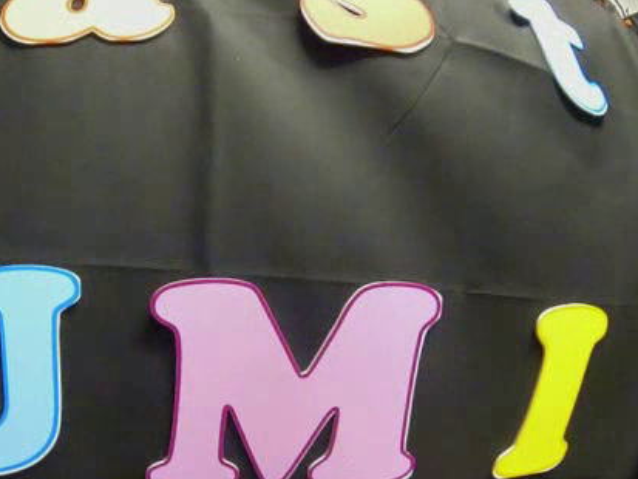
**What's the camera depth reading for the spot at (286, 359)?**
roughly 56cm

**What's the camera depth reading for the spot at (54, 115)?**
roughly 52cm

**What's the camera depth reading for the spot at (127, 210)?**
roughly 53cm

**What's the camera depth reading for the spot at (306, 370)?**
roughly 57cm

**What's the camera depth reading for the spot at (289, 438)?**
roughly 56cm

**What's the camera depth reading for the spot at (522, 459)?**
roughly 67cm

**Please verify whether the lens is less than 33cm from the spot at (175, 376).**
no

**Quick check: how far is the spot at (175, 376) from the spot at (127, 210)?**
roughly 23cm

